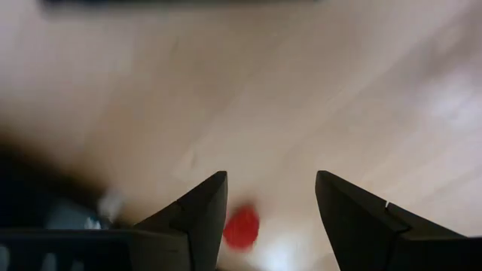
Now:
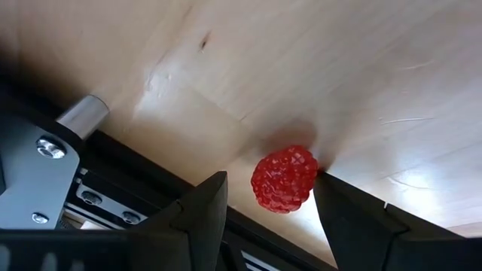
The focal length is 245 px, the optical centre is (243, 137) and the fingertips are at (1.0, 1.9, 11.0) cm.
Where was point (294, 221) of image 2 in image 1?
[246, 259]
